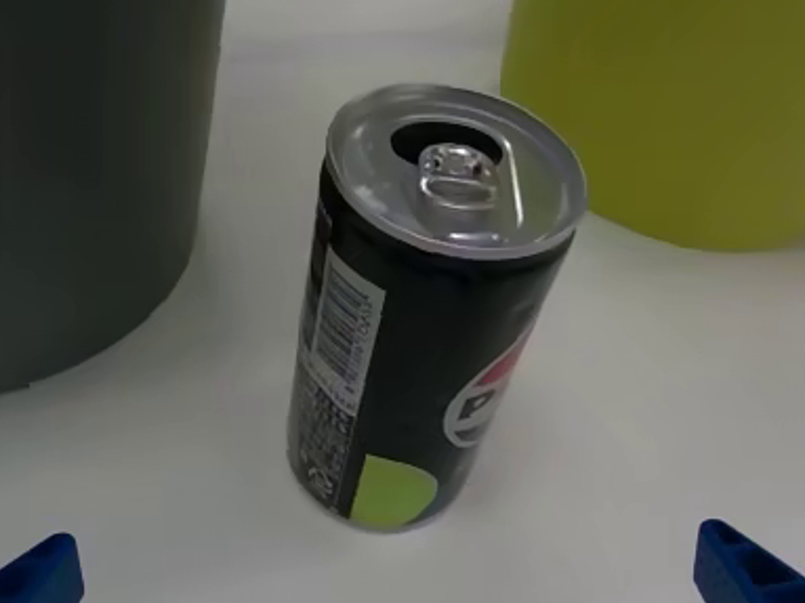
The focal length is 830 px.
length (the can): 11 centimetres.
